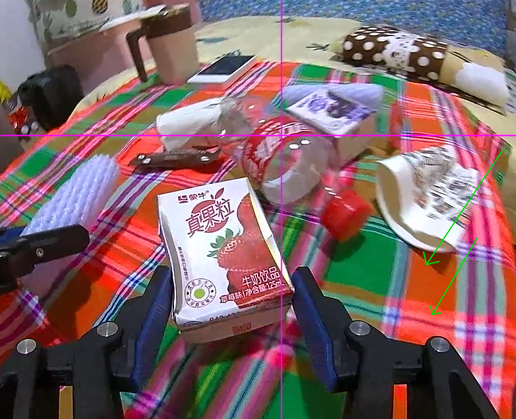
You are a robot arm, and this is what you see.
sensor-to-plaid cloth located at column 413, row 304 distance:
151mm.
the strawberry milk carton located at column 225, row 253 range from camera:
125mm.
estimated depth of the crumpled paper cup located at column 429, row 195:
191mm.
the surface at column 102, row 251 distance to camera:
193mm.
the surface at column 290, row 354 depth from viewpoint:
137mm.
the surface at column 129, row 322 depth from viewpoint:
77mm.
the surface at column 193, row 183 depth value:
244mm.
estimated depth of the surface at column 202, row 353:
139mm.
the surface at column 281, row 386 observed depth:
123mm.
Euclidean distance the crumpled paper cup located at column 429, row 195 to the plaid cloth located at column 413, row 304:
86mm.
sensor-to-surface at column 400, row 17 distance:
990mm.
